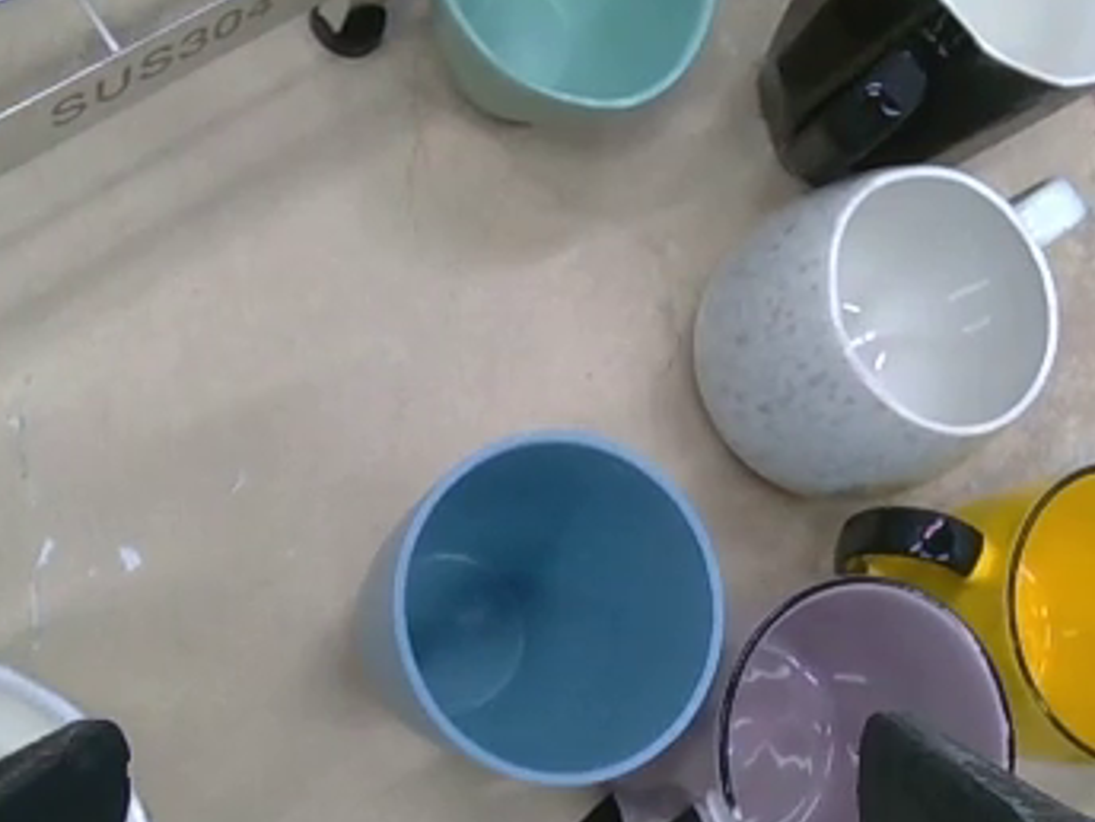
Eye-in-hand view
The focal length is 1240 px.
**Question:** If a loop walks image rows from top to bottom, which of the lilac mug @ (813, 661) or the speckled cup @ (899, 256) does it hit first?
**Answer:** the speckled cup

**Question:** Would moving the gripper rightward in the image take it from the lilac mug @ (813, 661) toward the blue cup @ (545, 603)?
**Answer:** no

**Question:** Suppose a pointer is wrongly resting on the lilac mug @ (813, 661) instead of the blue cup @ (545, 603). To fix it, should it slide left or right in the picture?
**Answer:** left

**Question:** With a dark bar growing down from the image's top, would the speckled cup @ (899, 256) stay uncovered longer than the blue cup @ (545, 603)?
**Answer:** no

